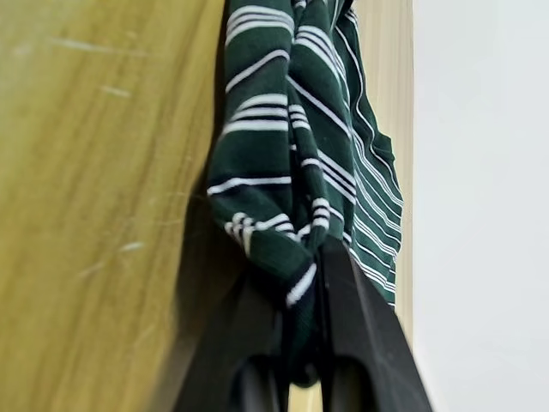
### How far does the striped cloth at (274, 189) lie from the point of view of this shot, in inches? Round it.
3 in

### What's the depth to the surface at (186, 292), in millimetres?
85 mm

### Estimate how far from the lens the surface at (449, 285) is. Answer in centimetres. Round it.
57 cm

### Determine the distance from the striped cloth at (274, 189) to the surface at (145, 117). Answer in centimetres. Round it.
5 cm

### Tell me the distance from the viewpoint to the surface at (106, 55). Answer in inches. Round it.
3 in

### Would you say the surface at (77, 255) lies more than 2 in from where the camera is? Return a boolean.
true

